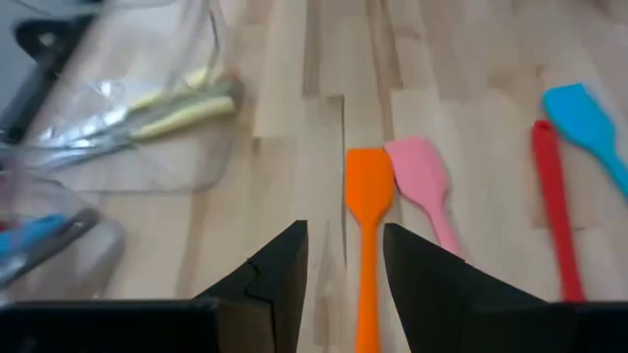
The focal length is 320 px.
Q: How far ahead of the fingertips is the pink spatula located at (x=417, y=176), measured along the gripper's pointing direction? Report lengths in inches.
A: 5.7 inches
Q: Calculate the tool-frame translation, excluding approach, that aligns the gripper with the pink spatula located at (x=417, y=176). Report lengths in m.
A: 0.070 meters to the right; 0.029 meters down
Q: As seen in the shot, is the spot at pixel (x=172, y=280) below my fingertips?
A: yes
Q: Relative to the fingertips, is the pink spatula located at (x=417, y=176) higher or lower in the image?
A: higher
